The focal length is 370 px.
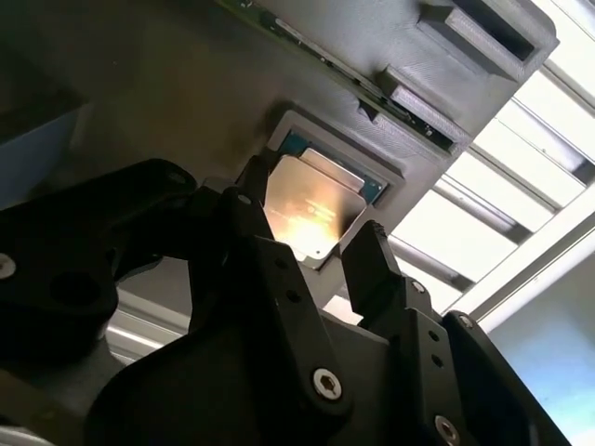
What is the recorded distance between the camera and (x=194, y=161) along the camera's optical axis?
15.8 cm

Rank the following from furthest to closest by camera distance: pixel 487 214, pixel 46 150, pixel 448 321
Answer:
pixel 487 214
pixel 46 150
pixel 448 321

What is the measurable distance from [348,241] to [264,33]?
3.70 inches

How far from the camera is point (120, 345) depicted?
22.9 centimetres

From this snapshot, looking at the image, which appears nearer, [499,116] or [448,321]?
[448,321]

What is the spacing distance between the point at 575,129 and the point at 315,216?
120mm

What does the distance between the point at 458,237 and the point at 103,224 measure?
0.168 meters

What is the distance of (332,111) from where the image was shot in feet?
0.483

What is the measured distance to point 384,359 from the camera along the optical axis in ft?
0.281

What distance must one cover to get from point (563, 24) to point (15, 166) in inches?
7.94

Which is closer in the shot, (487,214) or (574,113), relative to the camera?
(574,113)

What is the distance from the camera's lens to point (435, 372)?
0.258ft

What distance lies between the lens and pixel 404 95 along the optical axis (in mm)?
121

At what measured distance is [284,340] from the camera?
66mm

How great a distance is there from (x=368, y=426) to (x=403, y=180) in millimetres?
107

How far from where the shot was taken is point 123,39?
13.3 cm

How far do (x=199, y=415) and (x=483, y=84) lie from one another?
14.7 cm

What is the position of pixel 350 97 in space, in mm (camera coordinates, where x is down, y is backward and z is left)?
(-50, -145, -21)

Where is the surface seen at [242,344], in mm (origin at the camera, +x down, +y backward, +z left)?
(25, -74, 11)

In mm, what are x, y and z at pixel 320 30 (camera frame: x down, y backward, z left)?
(-69, -132, -8)

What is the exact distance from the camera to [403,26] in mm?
131

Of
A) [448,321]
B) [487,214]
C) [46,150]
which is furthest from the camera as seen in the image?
[487,214]

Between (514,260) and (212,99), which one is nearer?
(212,99)
